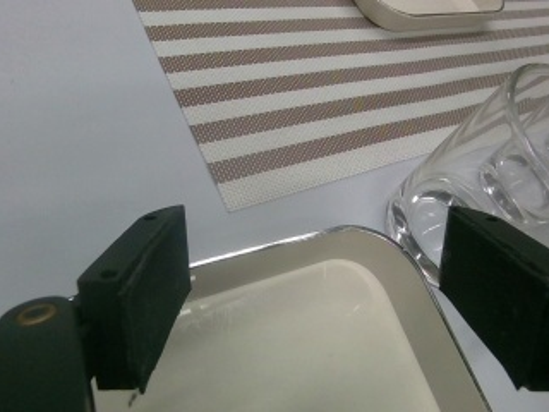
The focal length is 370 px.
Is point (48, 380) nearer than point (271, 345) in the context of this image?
Yes

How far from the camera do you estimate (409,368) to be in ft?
0.501

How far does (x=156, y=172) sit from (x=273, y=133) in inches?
2.51

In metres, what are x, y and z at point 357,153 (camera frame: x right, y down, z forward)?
(0.046, -0.029, 0.205)

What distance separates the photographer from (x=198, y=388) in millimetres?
128

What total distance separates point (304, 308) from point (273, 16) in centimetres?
18.4

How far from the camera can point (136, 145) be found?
16.6 centimetres

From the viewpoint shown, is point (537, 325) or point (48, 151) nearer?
point (537, 325)

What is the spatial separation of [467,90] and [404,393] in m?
0.218

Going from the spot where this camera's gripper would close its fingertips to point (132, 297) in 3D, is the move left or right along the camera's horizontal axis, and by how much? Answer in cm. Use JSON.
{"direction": "left", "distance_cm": 3.6}

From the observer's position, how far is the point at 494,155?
0.465ft

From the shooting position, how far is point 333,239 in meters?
0.150

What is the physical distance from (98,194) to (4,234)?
35 millimetres

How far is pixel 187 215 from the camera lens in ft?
0.521

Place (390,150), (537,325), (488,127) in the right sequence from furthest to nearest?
(390,150) > (488,127) > (537,325)

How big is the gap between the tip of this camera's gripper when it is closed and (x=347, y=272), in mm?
57

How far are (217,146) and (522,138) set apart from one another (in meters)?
0.123

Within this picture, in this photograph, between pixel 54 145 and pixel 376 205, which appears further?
pixel 376 205

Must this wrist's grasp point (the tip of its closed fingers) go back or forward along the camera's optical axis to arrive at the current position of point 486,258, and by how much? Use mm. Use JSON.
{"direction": "back", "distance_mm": 28}

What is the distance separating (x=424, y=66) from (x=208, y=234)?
20.5 cm

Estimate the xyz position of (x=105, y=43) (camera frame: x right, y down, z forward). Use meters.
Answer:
(-0.085, -0.082, 0.186)

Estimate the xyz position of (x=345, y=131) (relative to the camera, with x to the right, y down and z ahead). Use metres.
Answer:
(0.040, -0.042, 0.210)

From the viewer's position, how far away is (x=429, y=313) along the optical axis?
5.79 inches

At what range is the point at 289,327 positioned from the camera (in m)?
0.147

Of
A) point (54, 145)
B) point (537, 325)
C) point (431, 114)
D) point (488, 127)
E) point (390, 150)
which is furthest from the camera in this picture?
point (431, 114)

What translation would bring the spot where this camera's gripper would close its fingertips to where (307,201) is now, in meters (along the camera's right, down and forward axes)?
(0.005, -0.009, 0.068)

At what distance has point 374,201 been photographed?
194 millimetres
